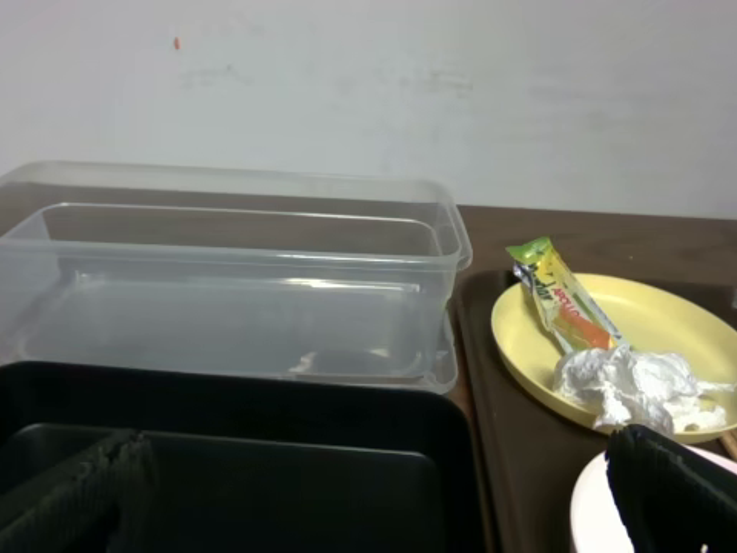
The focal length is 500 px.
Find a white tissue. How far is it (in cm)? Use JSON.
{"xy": [645, 390], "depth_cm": 28.2}
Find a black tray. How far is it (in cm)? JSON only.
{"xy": [310, 467], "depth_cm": 28.0}
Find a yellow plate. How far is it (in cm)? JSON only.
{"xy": [662, 323], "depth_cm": 40.1}
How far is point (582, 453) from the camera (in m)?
0.300
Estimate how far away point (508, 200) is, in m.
0.619
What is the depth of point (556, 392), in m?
0.325
